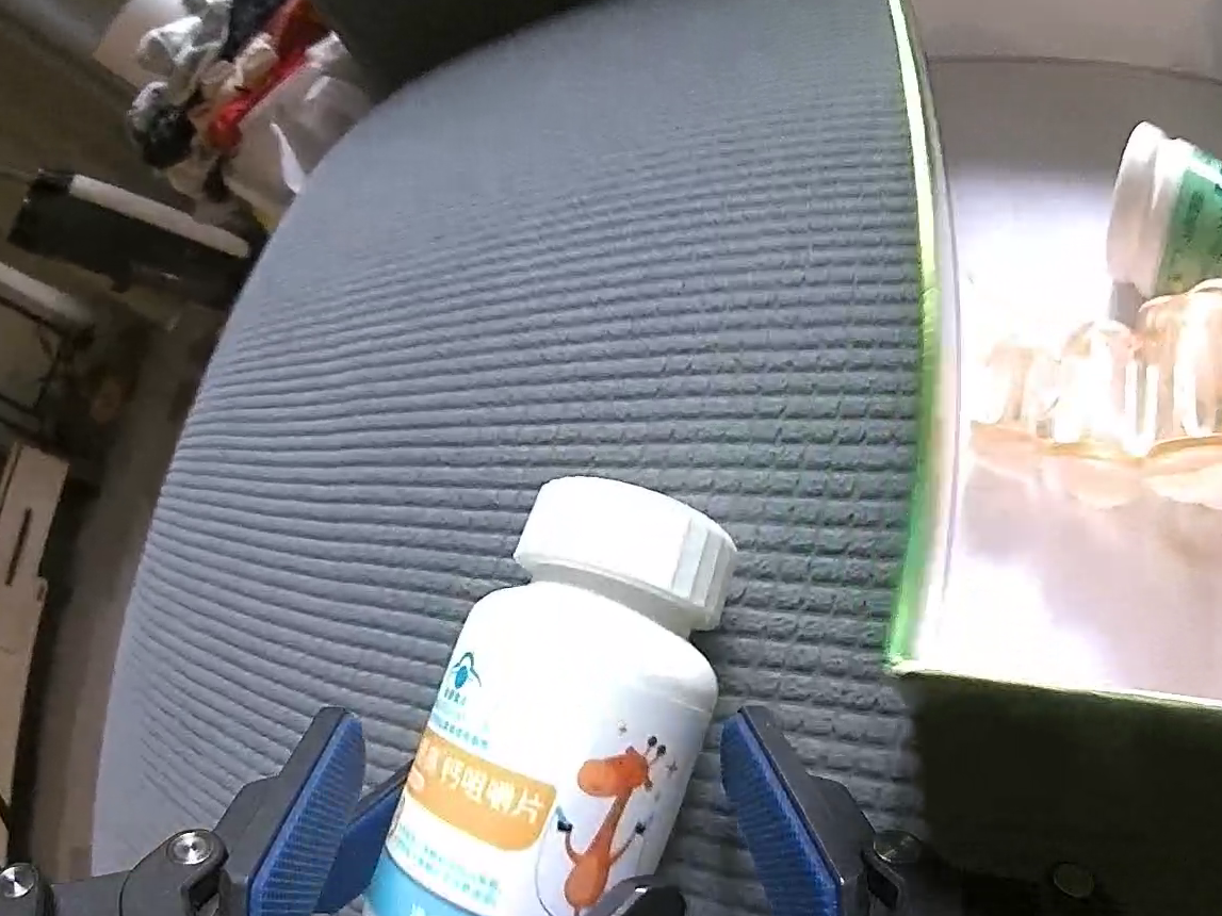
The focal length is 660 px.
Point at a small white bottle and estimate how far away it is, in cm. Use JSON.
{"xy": [576, 694], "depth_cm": 10.1}
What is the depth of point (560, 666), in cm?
10.4
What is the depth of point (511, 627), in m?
0.11
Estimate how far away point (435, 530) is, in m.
0.19
